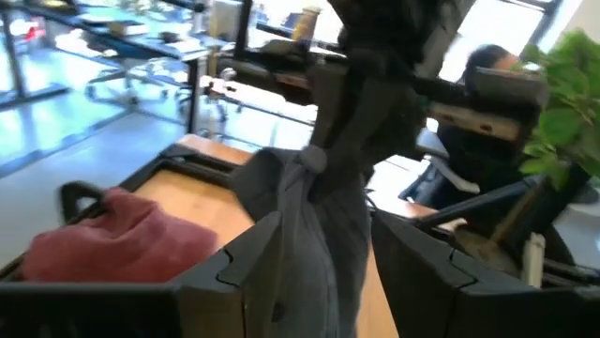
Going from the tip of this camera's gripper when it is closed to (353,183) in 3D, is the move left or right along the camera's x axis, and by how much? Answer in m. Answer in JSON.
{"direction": "right", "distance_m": 0.022}

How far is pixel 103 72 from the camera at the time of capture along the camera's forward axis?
121.42 inches

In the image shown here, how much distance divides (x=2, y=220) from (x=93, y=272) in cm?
159.6

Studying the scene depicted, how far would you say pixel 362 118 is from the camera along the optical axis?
0.597 feet

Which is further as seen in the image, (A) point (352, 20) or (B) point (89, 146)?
(B) point (89, 146)

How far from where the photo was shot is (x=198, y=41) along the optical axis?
205.3 centimetres

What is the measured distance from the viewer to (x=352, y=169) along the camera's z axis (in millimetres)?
182

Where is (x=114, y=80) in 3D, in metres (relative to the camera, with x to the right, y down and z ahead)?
(-1.946, -0.949, 3.116)

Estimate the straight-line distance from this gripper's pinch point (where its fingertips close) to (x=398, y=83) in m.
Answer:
0.11

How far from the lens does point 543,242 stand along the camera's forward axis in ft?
1.86

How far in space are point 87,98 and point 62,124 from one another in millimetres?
588

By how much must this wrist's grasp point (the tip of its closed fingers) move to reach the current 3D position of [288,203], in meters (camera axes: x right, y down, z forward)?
(-0.018, -0.001, 0.066)

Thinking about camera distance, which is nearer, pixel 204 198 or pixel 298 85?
pixel 298 85

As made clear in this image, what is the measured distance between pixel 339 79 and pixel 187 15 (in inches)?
142.59

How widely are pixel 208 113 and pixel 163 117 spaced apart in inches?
16.55

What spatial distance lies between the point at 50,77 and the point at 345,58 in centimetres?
363.1

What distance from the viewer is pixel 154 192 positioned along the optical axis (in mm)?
555

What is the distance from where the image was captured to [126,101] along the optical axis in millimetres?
2859

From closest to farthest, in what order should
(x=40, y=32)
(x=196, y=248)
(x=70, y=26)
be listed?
(x=196, y=248) → (x=70, y=26) → (x=40, y=32)

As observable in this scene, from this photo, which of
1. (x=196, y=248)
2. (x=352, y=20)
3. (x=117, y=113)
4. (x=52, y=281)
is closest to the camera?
(x=352, y=20)

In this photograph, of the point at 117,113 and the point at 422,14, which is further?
the point at 117,113

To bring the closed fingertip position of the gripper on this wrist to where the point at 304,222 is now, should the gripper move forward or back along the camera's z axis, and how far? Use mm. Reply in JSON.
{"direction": "forward", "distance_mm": 64}

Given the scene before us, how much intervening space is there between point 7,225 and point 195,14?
8.605ft

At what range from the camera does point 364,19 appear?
0.19 meters

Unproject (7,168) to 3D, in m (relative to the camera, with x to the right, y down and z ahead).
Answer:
(-1.694, -0.020, 1.727)

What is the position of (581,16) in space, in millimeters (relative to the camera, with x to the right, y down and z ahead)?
(2169, -1207, 2341)

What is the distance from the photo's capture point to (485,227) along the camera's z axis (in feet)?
1.82
